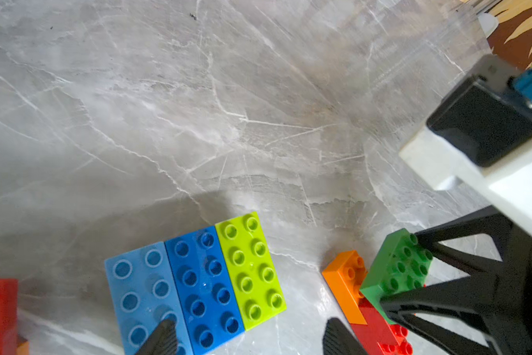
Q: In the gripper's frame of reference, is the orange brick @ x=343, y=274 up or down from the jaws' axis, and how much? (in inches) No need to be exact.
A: 3 down
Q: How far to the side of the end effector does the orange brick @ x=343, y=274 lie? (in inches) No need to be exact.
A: 3 to the right
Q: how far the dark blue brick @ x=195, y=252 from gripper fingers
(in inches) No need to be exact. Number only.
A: 3
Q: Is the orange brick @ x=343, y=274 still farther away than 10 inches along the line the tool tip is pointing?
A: No
